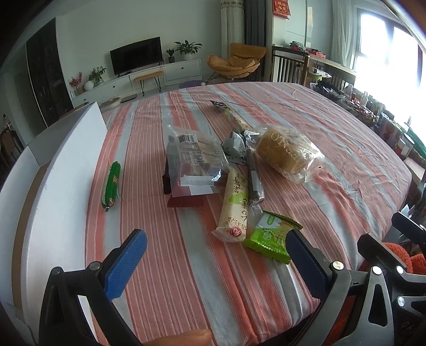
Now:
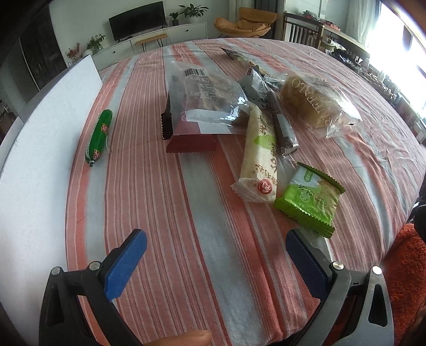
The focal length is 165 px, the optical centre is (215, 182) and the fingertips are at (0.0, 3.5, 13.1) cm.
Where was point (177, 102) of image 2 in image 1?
[173, 167]
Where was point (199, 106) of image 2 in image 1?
[190, 172]
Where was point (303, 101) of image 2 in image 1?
[281, 151]
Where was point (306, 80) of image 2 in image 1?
[283, 133]
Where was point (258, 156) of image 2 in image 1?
[231, 211]
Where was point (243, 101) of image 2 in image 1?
[224, 164]
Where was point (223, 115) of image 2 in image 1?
[208, 178]
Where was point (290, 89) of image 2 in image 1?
[269, 143]
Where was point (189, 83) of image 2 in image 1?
[182, 150]
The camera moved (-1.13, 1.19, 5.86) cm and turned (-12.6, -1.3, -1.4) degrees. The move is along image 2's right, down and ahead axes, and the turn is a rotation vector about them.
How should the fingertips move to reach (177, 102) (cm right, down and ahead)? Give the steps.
Match in image 1: (173, 167)
Lens distortion: too large to triangulate
Depth: about 13.9 cm
Right of the camera: about -3.6 cm
Down from the camera: about -7.6 cm
From the fingertips = (right, down, depth) - fingertips = (-3.6, -7.6, 13.9) - (0.0, 3.5, 13.1) = (-3.6, -11.1, 0.8) cm
Between the fingers? no
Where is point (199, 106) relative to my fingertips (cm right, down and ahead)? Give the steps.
Match in image 1: (190, 172)
Lens distortion: too large to triangulate
Depth: about 13.8 cm
Right of the camera: about -1.5 cm
Down from the camera: about -7.0 cm
From the fingertips = (right, down, depth) - fingertips = (-1.5, -7.0, 13.8) - (0.0, 3.5, 13.1) = (-1.5, -10.5, 0.7) cm
Between the fingers? no
